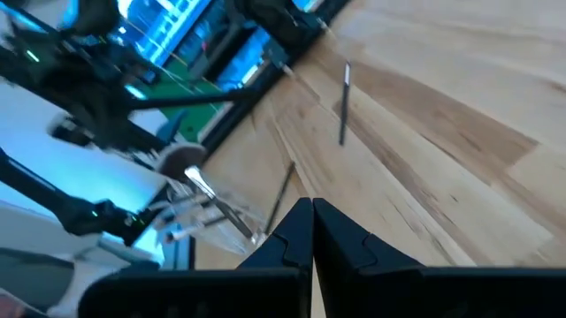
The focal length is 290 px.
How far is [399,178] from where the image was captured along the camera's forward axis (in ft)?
0.86

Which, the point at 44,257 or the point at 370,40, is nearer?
the point at 370,40

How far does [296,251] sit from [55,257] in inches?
73.55

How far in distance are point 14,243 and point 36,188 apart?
1169 millimetres

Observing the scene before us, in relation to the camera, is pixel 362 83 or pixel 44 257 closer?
pixel 362 83

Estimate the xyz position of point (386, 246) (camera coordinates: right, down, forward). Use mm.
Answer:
(24, 21, 68)

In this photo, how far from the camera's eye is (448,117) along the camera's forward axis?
25.7 cm

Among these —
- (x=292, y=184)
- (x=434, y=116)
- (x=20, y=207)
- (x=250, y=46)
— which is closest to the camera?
(x=434, y=116)

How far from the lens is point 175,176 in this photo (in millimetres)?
360

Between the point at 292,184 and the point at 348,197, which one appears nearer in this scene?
the point at 348,197

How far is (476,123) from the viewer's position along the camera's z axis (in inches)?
9.27

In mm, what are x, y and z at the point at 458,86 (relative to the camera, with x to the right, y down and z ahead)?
(160, -69, 267)

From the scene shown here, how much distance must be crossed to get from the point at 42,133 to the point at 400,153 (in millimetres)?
3238

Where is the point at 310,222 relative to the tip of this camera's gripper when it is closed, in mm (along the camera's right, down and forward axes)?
(-4, 0, -28)

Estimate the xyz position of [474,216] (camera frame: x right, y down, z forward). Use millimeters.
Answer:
(132, 41, 200)

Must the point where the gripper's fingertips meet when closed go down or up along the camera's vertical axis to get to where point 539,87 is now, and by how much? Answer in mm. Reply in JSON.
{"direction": "up", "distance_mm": 72}

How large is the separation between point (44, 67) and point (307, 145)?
0.37 m

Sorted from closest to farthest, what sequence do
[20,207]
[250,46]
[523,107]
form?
[523,107] < [250,46] < [20,207]

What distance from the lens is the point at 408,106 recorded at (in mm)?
299

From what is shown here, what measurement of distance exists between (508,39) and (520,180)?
0.471ft

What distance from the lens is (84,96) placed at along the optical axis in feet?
1.27

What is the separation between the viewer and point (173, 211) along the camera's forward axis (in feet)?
1.24

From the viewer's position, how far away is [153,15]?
9.557 ft

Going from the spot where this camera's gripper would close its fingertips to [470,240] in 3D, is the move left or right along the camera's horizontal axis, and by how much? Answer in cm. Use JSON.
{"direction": "right", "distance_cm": 11.5}

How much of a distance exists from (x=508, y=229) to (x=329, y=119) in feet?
0.81

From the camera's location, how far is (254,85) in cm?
61.0

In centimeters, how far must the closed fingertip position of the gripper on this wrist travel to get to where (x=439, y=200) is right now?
15.9
